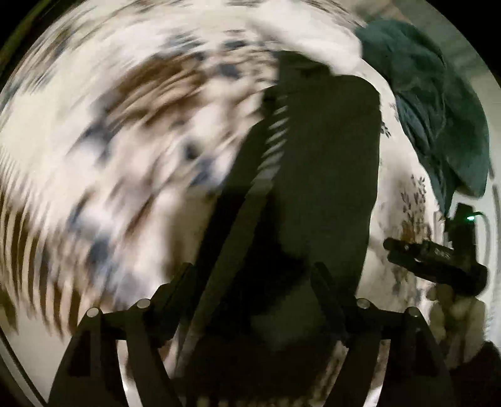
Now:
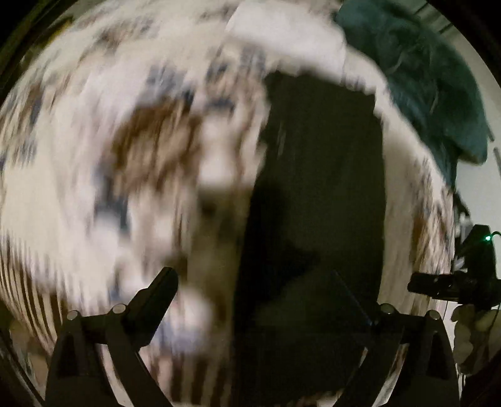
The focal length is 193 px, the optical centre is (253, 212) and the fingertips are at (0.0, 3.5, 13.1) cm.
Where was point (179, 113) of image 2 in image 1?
[188, 70]
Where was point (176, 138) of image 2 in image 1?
[179, 88]
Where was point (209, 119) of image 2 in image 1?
[214, 79]
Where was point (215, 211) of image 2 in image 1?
[198, 156]
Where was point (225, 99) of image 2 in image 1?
[234, 68]
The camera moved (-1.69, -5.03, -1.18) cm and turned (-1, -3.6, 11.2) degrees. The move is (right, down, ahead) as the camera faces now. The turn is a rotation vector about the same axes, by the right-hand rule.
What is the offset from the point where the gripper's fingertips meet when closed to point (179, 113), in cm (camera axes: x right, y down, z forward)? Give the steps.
Match in image 1: (188, 70)
Lens distortion: too large to triangulate
Depth ≈ 21.2 cm
Right of the camera ≈ -9.6 cm
Down from the camera ≈ -12.8 cm
From the fingertips = (right, down, depth) - fingertips = (-9.6, -12.8, 21.2) - (0.0, 3.5, 13.1) = (-9.6, -16.3, 8.1) cm
Is that point where the fingertips would close? no
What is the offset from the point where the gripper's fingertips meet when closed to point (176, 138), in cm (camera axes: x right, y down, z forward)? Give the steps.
Match in image 1: (179, 88)
Lens distortion: too large to triangulate
Depth ≈ 20.6 cm
Right of the camera ≈ -9.2 cm
Down from the camera ≈ -8.8 cm
From the fingertips = (right, down, depth) - fingertips = (-9.2, -8.8, 20.6) - (0.0, 3.5, 13.1) = (-9.2, -12.3, 7.5) cm
Is that point where the fingertips would close? no
